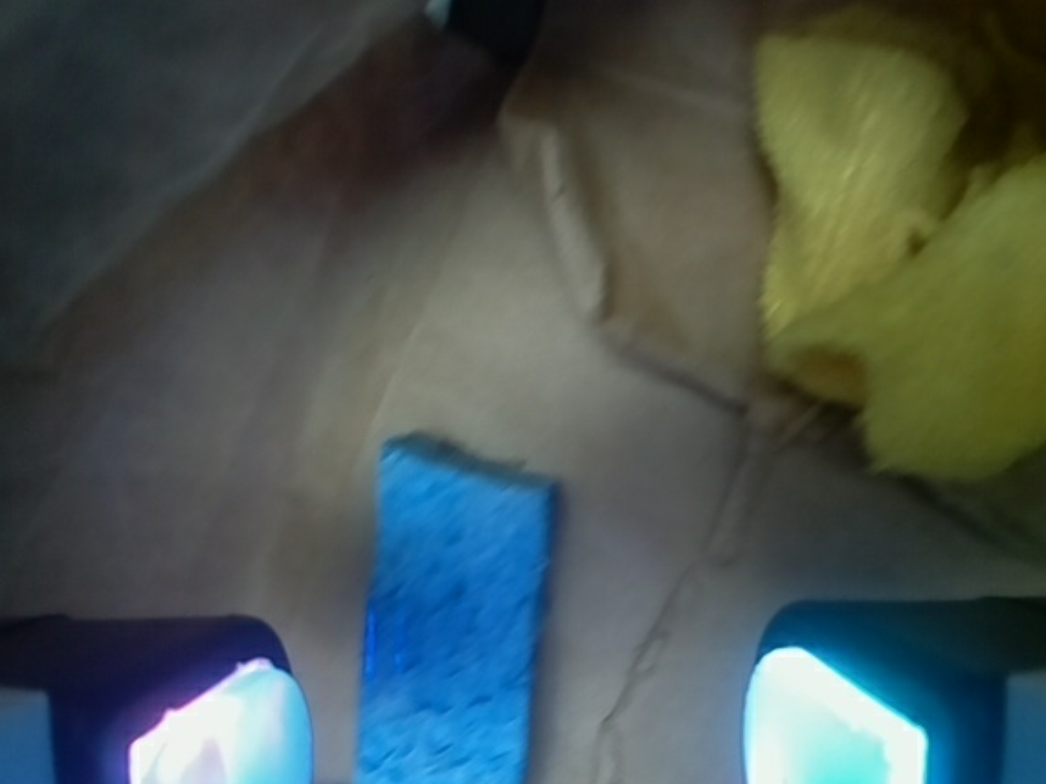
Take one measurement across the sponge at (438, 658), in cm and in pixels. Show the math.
Real size ~ 2.6 cm
Edges: (361, 652), (535, 667)
Size in pixels = sqrt((535 - 361)**2 + (667 - 652)**2) = 175 px
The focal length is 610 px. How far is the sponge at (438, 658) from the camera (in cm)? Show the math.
Distance from the camera = focal length * real size / size in pixels = 610 * 2.6 / 175 = 9.1 cm
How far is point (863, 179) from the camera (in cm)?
8.0
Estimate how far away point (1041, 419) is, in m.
0.067
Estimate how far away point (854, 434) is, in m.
0.101
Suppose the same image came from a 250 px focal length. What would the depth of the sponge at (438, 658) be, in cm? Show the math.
Distance from the camera = focal length * real size / size in pixels = 250 * 2.6 / 175 = 3.7 cm
